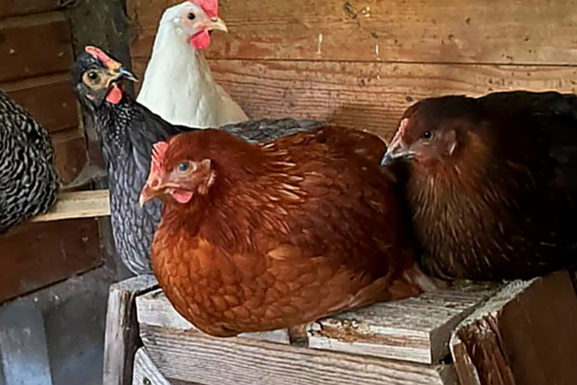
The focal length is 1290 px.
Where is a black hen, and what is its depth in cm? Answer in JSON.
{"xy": [137, 146], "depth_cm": 149.4}
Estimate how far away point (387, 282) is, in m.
1.22
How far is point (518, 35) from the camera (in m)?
1.51
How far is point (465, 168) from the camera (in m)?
1.20
